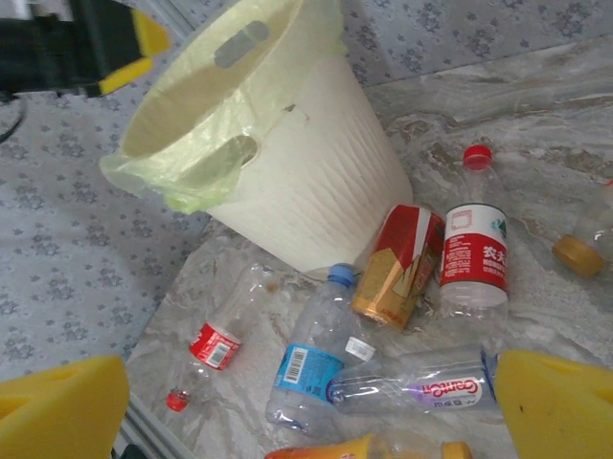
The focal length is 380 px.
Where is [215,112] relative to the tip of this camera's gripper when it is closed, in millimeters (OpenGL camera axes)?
(-75, 129, -202)

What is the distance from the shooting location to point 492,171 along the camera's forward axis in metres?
0.455

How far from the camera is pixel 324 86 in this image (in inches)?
13.59

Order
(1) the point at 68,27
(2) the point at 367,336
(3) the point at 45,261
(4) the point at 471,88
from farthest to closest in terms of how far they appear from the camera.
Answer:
(3) the point at 45,261 → (4) the point at 471,88 → (2) the point at 367,336 → (1) the point at 68,27

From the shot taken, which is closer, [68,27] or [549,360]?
[549,360]

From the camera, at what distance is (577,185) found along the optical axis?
40.2cm

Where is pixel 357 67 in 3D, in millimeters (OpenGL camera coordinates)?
(96, 313, -716)

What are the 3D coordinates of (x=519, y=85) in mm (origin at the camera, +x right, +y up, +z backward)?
(299, 204, -523)

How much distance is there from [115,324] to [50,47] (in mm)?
623

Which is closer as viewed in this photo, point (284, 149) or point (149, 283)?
point (284, 149)

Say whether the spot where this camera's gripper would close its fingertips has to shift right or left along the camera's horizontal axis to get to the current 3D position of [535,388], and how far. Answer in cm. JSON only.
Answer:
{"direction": "right", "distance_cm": 4.7}

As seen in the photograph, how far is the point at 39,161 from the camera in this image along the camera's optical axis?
64.8cm

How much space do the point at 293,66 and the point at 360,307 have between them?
0.825ft

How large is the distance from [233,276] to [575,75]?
1.936 feet

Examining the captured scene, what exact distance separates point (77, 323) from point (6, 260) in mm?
169

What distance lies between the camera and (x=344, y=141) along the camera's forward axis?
0.380m

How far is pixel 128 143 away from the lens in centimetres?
42.1

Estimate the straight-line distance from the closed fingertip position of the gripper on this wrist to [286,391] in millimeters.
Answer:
327

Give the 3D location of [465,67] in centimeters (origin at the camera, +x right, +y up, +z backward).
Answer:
(25.9, 26.7, -60.8)

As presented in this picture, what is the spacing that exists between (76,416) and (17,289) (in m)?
0.730

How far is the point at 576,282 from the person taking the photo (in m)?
0.354

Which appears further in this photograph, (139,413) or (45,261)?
(45,261)

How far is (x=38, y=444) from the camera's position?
0.214 ft

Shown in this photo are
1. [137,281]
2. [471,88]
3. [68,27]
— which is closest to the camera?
[68,27]

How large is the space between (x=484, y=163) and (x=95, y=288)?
0.719 m

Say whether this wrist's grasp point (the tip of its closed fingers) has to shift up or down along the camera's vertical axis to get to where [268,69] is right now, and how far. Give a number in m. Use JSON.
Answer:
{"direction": "up", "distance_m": 0.164}

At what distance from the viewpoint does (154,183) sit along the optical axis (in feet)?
1.097
